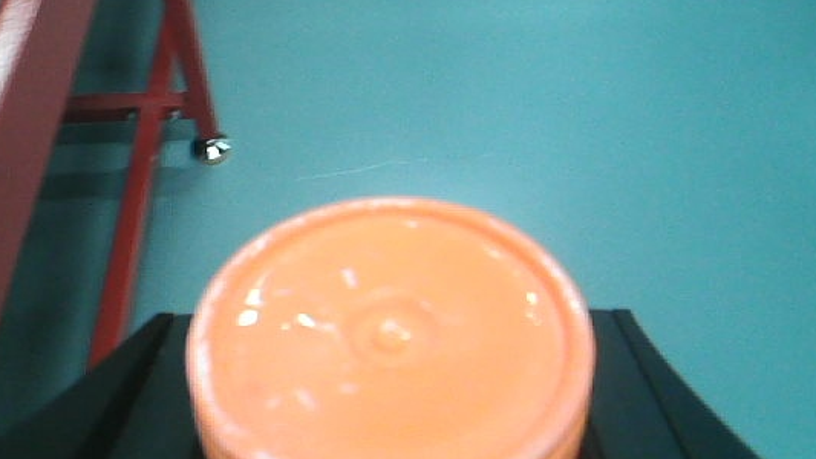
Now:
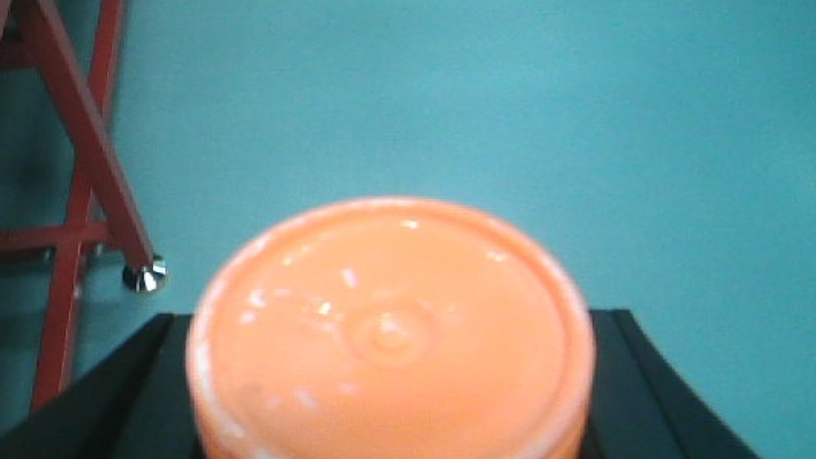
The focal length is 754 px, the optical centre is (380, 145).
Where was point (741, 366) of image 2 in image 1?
[731, 247]
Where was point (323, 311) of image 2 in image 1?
moved
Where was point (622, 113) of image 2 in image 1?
[644, 41]
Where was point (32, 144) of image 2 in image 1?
[115, 44]
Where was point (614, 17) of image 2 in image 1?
out of view
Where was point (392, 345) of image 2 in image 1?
moved
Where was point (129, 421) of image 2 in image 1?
on the gripper
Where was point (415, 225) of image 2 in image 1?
moved
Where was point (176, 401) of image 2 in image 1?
on the gripper
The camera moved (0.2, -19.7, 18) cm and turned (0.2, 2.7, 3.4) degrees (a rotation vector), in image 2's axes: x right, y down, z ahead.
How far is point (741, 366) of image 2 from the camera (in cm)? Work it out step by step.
Match in image 1: (731, 247)
Lens distortion: small
With the camera's turn undone = (731, 247) rotated by (-0.2, -2.7, -3.4) degrees = (694, 228)
Disparity in y = 228 - 366 = -138 px
Pixels from centre = 228 - 145 = 83 px
Depth = (focal length * move down - pixels from centre * move ahead) / disparity = (754 * (-19.7) - 83 * 18) / (-138) = (-14853.8 - 1494) / (-138) = -16347.8 / (-138) = 118.5 cm
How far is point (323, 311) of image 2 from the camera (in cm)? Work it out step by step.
Match in image 1: it moved, so can't triangulate
Estimated depth ~ 10.8 cm
